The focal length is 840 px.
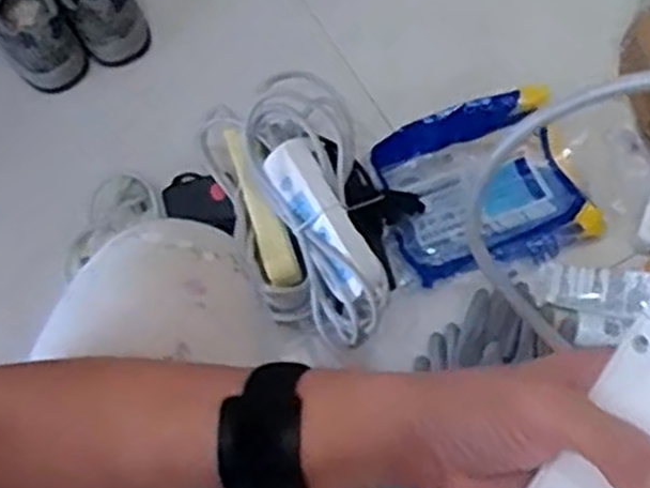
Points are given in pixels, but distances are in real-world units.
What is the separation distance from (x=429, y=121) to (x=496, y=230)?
0.501 ft

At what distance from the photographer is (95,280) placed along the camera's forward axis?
1.480 ft

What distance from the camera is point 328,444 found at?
35.0 cm

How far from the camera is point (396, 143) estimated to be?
0.99m

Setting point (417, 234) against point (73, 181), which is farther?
point (73, 181)

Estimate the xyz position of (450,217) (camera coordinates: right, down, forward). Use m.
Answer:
(0.149, -0.031, 0.994)

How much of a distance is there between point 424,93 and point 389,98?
5.8 cm

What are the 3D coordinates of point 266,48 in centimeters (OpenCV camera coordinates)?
(-8.6, -28.7, 123.3)

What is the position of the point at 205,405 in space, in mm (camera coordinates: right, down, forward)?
(-51, 69, 360)

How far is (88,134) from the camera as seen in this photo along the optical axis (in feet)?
3.96

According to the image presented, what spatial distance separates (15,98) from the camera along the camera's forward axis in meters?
1.16

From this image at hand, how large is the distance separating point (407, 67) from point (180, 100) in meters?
0.35

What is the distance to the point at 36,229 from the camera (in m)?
1.26

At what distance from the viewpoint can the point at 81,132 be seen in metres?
1.20

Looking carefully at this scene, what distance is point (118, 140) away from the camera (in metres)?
1.23

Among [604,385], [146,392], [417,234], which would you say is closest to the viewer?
[604,385]

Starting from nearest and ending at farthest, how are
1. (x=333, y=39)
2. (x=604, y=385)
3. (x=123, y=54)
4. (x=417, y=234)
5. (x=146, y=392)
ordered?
(x=604, y=385)
(x=146, y=392)
(x=417, y=234)
(x=123, y=54)
(x=333, y=39)

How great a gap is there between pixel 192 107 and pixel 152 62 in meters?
0.09

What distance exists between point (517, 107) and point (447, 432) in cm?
72.3

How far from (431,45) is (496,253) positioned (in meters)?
0.44

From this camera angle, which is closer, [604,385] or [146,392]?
[604,385]

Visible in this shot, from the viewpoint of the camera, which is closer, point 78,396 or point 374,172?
point 78,396

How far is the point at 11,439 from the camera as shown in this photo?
363mm
